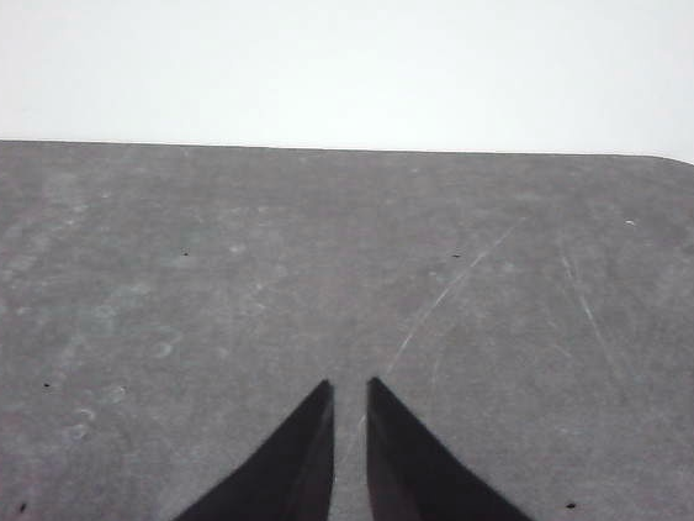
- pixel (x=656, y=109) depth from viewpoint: 68.7 centimeters.
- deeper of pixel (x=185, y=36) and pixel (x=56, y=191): Pixel (x=185, y=36).
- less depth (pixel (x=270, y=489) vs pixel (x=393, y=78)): Pixel (x=270, y=489).
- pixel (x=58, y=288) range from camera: 40.1 centimeters.
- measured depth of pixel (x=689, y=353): 37.0 centimeters.
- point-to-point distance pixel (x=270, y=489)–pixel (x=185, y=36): 65.9 centimeters.
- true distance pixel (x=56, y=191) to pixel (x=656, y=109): 69.1 centimeters.
